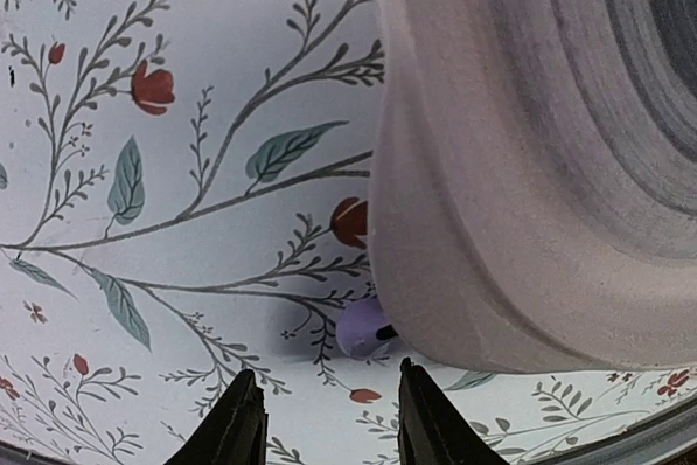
Left/right offset of the lilac earbud with respect to the end effector, in inches? right: 0.3
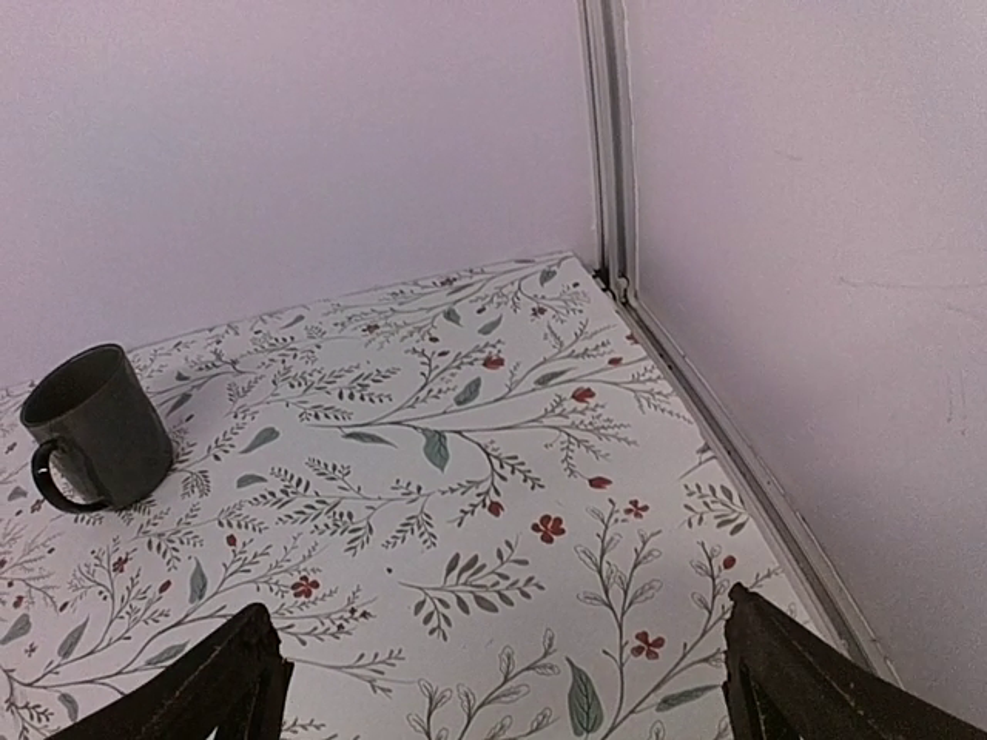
Left/right offset of the dark mug with respect to the end effector, in inches? left: 9.6
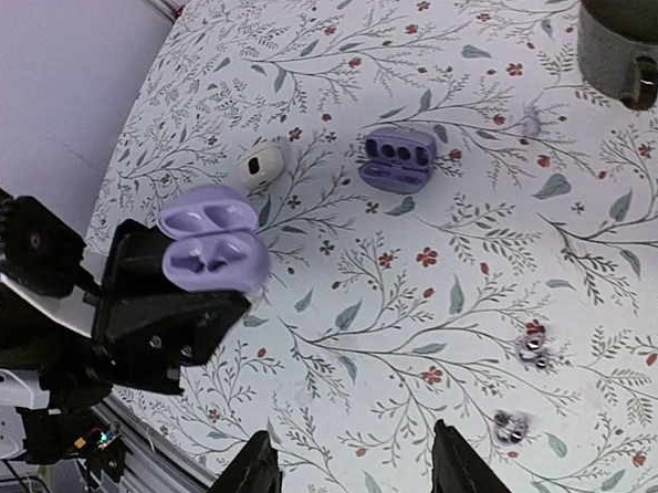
Left/right offset of the dark mug with respect to the end effector, in inches? right: 9.5
